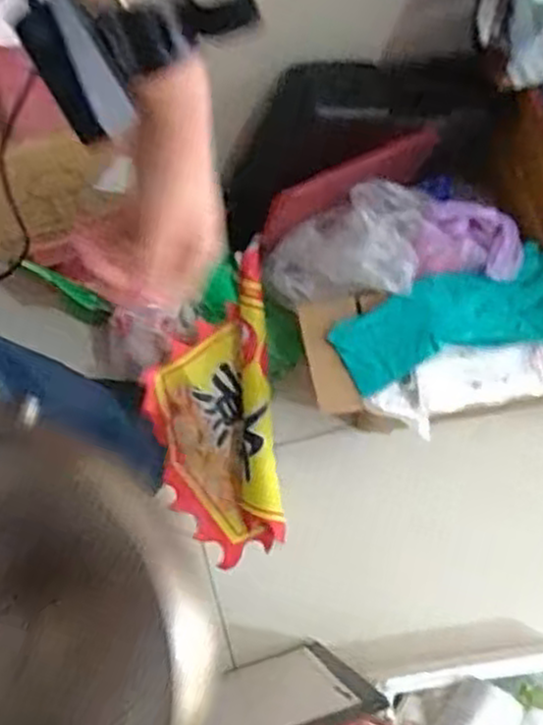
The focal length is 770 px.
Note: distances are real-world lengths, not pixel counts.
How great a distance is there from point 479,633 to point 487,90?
783 mm

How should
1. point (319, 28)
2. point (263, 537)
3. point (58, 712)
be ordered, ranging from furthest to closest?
point (263, 537) → point (319, 28) → point (58, 712)

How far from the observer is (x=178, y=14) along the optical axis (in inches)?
15.81

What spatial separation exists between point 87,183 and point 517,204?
621 mm

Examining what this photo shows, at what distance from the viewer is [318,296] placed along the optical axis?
46.81 inches

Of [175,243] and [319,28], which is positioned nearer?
[175,243]

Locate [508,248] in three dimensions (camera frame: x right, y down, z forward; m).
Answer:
(0.329, -0.156, 1.122)

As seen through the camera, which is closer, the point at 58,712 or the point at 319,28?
the point at 58,712

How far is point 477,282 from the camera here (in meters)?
1.126

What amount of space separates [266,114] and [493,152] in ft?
1.083

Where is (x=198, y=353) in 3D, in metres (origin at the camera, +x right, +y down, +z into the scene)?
(-0.114, -0.011, 1.185)

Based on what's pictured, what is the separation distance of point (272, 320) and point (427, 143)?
340mm

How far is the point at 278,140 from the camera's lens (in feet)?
3.583

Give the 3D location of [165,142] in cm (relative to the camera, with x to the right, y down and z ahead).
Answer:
(-5.9, -11.8, 42.9)

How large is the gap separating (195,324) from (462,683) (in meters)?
0.627

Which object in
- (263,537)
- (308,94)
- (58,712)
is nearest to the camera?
(58,712)

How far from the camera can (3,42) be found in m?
0.812

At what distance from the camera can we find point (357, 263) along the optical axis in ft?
3.558

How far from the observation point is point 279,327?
123.0 centimetres

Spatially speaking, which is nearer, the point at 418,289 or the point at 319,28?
the point at 319,28

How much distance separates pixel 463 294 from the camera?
3.682 ft

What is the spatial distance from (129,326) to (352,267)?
348mm

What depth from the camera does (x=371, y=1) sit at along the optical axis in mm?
912
